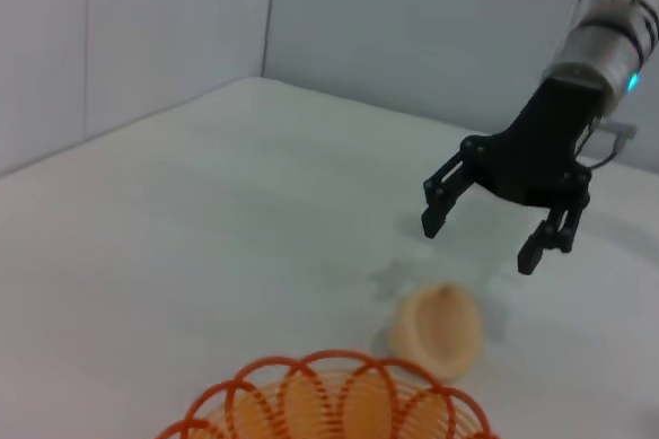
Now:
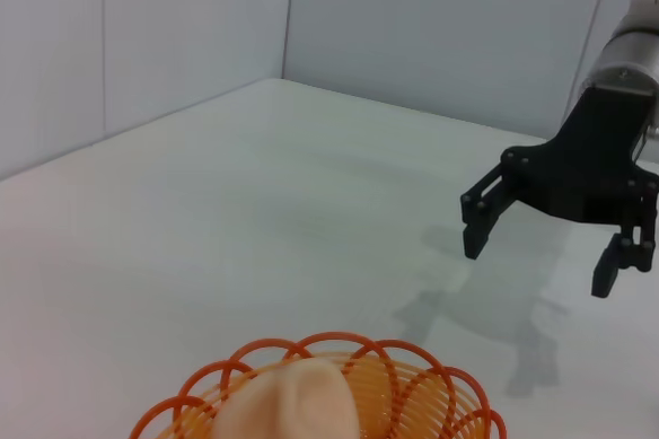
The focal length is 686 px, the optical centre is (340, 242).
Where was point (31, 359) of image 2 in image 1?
[25, 376]
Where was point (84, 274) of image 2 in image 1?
[73, 285]
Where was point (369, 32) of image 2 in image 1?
[350, 32]
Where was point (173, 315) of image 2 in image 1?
[166, 327]
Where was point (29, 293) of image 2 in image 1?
[19, 306]
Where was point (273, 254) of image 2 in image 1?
[263, 263]
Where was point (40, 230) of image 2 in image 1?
[26, 239]
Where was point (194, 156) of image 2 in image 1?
[178, 159]
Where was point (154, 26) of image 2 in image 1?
[136, 26]
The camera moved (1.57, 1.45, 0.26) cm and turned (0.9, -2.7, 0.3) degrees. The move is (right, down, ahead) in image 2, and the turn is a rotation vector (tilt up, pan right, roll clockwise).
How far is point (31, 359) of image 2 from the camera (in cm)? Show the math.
Same point in image 1: (25, 376)
Lens distortion: small
Without the rotation = (25, 376) rotated by (-0.9, 2.7, -0.3) degrees = (63, 386)
Parallax in x = 63 - 31 = 32 px
Pixels from centre = 63 - 340 = -277 px
Depth = (focal length * move right - pixels from centre * move ahead) / parallax = (686 * 1.57 - (-277) * 0.26) / 32 = (1077.02 - (-72.02)) / 32 = 1149.04 / 32 = 35.9 cm
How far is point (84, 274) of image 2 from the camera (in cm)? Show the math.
Same point in image 1: (73, 285)
Lens distortion: small
Without the rotation = (73, 285) rotated by (-0.9, 2.7, -0.3) degrees = (110, 296)
Parallax in x = 110 - 84 = 26 px
Pixels from centre = 110 - 340 = -230 px
Depth = (focal length * move right - pixels from centre * move ahead) / parallax = (686 * 1.57 - (-230) * 0.26) / 26 = (1077.02 - (-59.8)) / 26 = 1136.82 / 26 = 43.7 cm
